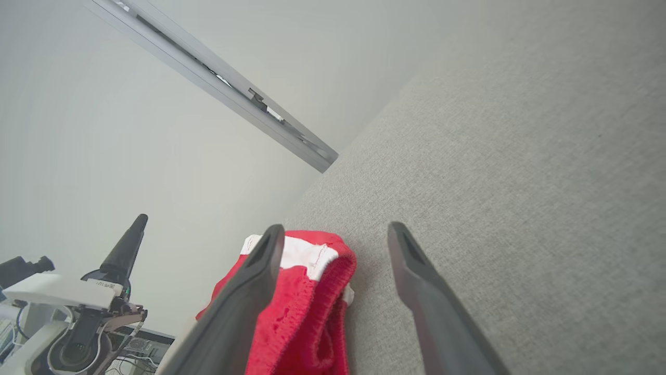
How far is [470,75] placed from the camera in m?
0.266

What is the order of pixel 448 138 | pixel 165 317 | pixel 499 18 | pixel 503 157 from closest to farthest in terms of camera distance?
pixel 503 157
pixel 448 138
pixel 499 18
pixel 165 317

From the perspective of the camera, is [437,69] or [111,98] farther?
[111,98]

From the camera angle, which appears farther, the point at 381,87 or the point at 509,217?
the point at 381,87

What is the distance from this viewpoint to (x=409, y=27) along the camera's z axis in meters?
0.506

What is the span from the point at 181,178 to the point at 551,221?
0.713 m

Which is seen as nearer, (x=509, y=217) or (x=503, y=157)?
(x=509, y=217)

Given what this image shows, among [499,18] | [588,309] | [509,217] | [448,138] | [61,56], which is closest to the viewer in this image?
[588,309]

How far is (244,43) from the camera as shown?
505 mm

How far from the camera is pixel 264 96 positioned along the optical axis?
0.562 metres

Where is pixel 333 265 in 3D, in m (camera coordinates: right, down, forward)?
(0.001, 0.056, 0.180)

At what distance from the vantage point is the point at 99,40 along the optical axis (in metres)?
0.471

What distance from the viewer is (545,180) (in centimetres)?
14.3

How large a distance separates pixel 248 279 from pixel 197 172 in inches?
25.54

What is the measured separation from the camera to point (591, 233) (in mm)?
114

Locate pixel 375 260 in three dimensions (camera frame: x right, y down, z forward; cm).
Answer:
(3.5, 6.0, 20.8)

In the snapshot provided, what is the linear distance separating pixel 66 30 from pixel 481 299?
0.755 meters

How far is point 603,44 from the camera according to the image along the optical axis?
0.162 meters

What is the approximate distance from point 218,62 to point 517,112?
21.21 inches

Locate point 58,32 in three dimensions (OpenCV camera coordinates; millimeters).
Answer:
(-521, -294, 450)

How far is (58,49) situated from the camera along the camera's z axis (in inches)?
18.29

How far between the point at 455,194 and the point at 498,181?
2.9 cm

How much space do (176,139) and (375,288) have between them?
23.35 inches
